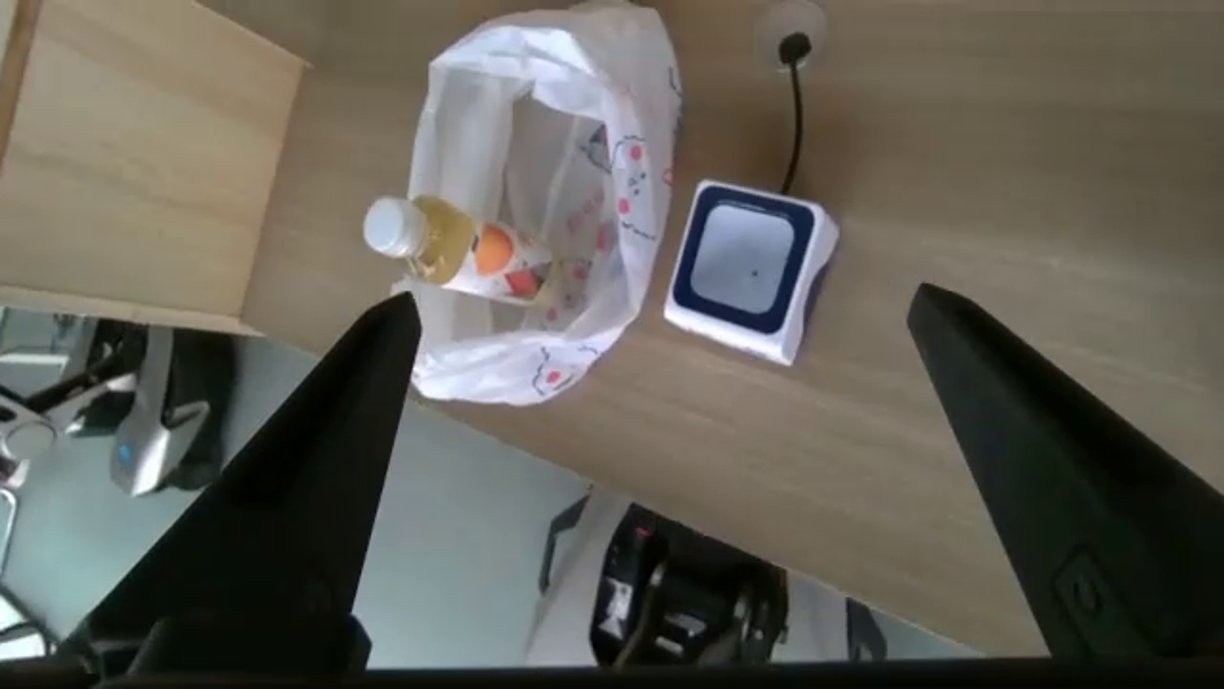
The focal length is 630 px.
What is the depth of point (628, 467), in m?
0.528
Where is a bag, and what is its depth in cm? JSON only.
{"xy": [567, 83], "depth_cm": 48.8}
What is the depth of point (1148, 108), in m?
0.392
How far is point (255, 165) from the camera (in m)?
0.754
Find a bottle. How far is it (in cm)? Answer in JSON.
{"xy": [465, 251], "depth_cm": 47.0}
